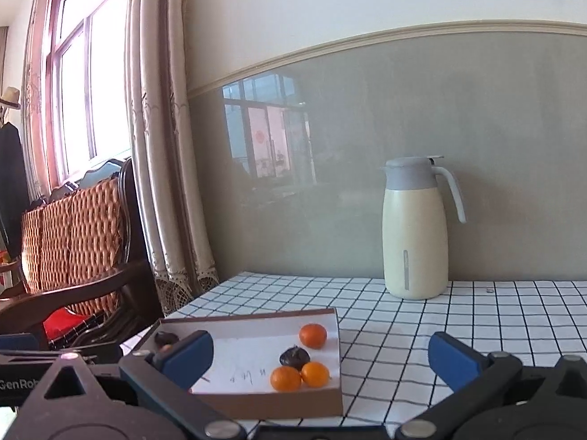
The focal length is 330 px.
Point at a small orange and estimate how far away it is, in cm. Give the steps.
Position in the image: (286, 378)
Endpoints: (269, 378), (301, 378)
Apparent size = 301 - 269 = 32 px
Real size: about 4.0 cm
Distance = focal length * real size / apparent size = 330 * 4.0 / 32 = 41.2 cm
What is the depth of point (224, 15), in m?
0.757
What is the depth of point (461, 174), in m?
0.643
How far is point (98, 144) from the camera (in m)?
1.311
